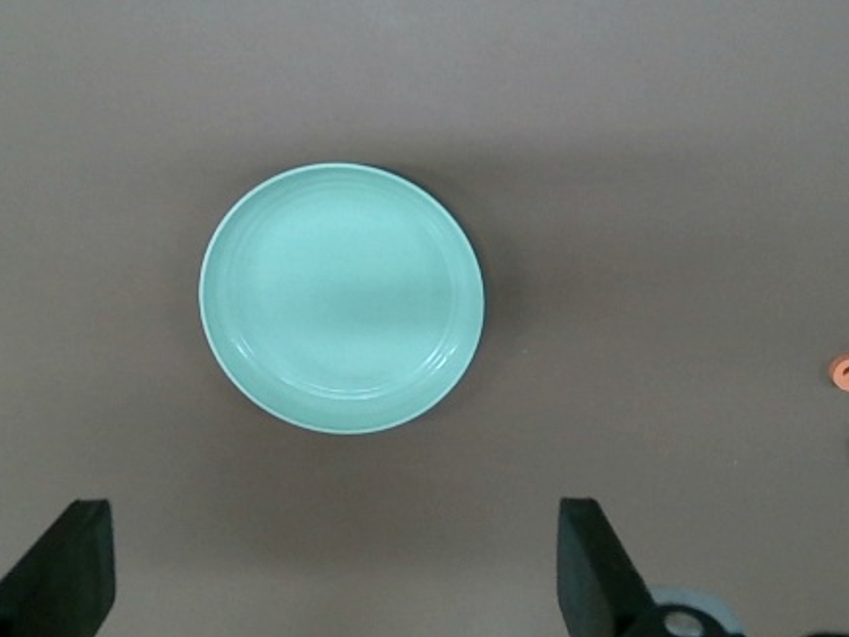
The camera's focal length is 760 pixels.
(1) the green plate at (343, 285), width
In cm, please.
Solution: 19.7 cm
